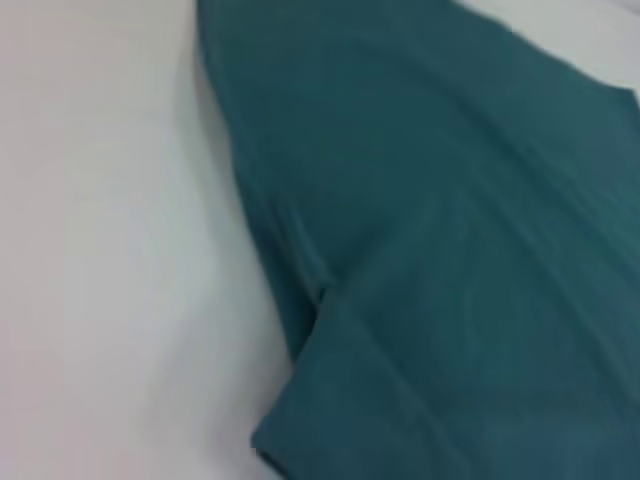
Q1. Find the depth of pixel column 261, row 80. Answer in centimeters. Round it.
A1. About 39 centimeters.

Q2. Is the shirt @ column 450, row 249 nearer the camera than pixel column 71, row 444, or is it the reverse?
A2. Pixel column 71, row 444.

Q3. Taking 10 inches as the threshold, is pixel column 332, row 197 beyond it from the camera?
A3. Yep.

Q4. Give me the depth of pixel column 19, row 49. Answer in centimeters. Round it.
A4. About 31 centimeters.

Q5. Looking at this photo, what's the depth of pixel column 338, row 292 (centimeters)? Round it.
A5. About 31 centimeters.

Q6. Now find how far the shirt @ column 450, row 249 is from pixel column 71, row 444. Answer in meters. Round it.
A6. About 0.25 meters.

